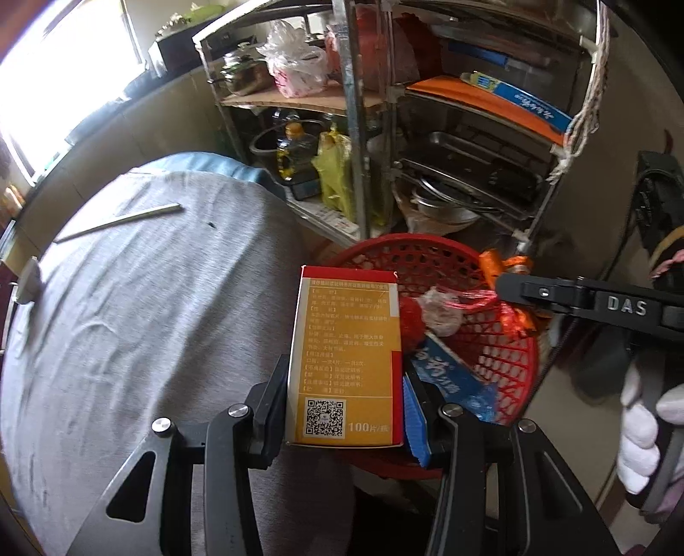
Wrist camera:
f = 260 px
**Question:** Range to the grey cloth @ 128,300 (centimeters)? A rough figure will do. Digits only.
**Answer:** 21

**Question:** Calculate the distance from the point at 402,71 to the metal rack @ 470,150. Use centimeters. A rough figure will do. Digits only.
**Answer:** 26

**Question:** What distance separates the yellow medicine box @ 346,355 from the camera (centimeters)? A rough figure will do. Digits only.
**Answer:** 10

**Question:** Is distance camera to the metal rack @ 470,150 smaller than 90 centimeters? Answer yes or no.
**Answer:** yes

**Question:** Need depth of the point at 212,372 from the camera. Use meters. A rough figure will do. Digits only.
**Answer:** 0.16

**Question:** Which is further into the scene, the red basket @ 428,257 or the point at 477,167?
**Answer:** point at 477,167

